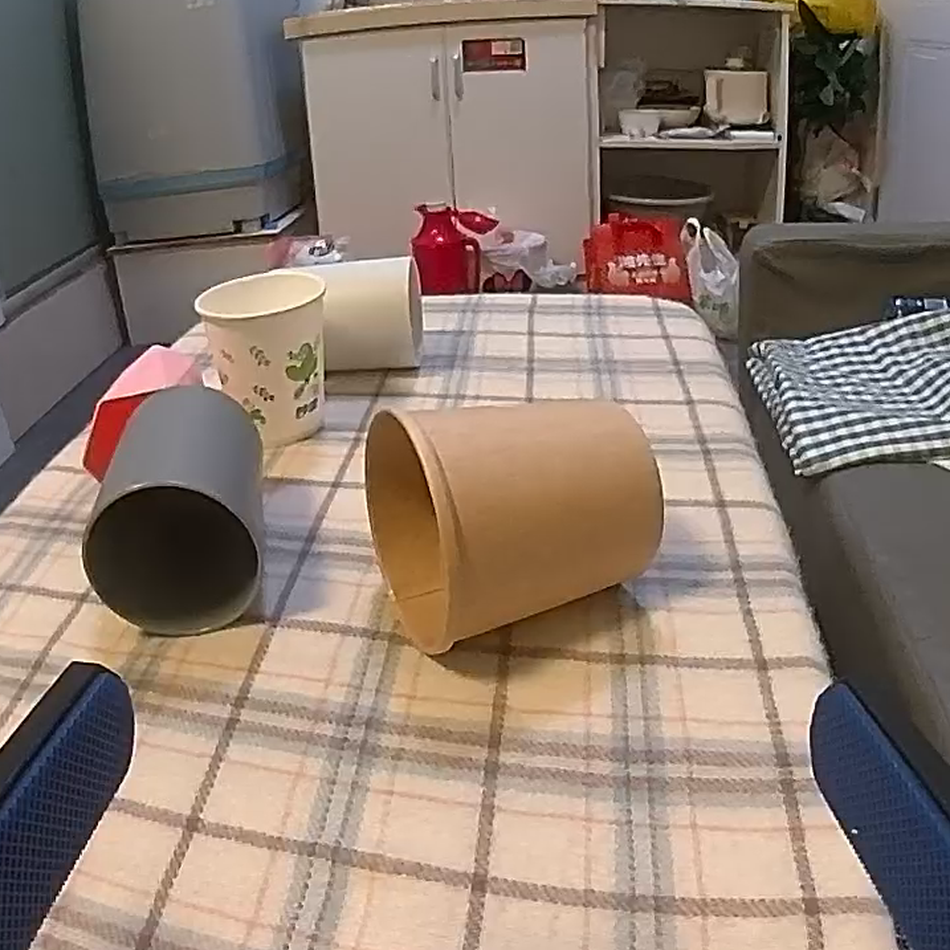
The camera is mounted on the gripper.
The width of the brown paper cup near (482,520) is 7.3 cm.
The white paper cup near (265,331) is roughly 5.9 cm across.
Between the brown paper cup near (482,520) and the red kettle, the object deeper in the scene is the red kettle.
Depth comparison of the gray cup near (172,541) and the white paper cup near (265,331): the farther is the white paper cup.
